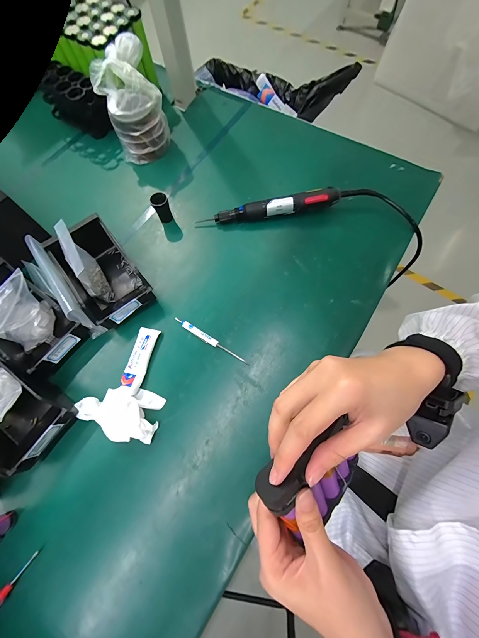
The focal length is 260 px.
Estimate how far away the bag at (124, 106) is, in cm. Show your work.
Edges: (108, 44), (154, 160)
Actual size ≈ 25.6 cm
Size in the image = √((154 − 108)² + (160 − 44)²) = 125 px
Distance from the camera = focal length × actual size ÷ size in the image = 260 × 25.6 ÷ 125 = 53.2 cm
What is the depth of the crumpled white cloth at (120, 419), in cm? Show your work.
Edges: (75, 406), (157, 422)
Actual size ≈ 12.7 cm
Size in the image = √((157 − 75)² + (422 − 406)²) = 84 px
Distance from the camera = focal length × actual size ÷ size in the image = 260 × 12.7 ÷ 84 = 39.3 cm
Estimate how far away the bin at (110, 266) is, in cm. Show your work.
Edges: (88, 217), (145, 307)
Actual size ≈ 18.6 cm
Size in the image = √((145 − 88)² + (307 − 217)²) = 107 px
Distance from the camera = focal length × actual size ÷ size in the image = 260 × 18.6 ÷ 107 = 45.2 cm
